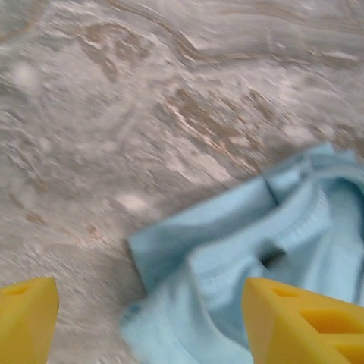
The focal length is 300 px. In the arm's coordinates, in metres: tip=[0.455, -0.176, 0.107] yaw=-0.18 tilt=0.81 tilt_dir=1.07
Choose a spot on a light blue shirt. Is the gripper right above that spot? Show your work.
Light blue shirt: pixel (263, 228)
Where the gripper would land: (102, 287)
Error right in the image ≈ 0.097 m
Error up in the image ≈ 0.035 m
Image right, in the arm's axes = (cos(yaw), sin(yaw)) = (cos(-0.18), sin(-0.18)) = (0.984, -0.179)
Image up, in the arm's axes = (-sin(yaw), cos(yaw)) = (0.179, 0.984)
Move = error right × image right + error up × image up = 0.097 × (0.984, -0.179) + 0.035 × (0.179, 0.984) = (0.102, 0.017) m
Target = tip + move = (0.455, -0.176) + (0.102, 0.017) = (0.557, -0.159) m
Distance to move = √(0.102² + 0.017²) = 0.103 m
Lined up (within 0.02 m)? 0.103 ≥ 0.02, so no
